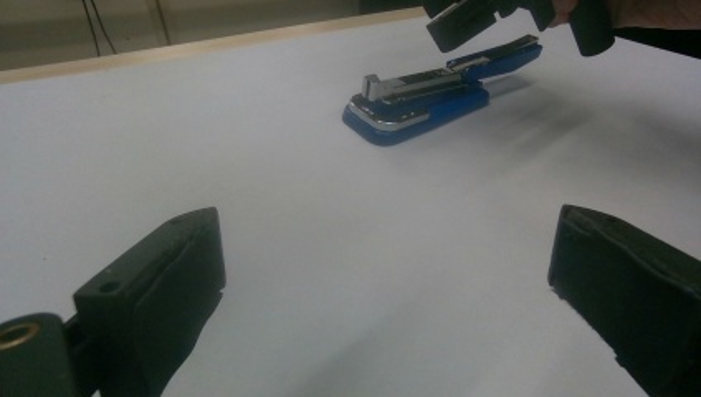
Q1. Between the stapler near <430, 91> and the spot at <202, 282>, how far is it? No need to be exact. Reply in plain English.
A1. Roughly 10 inches in a straight line.

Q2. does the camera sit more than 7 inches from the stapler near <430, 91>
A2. Yes.

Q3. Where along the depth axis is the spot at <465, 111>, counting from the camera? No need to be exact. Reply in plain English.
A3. The depth is 12 inches.

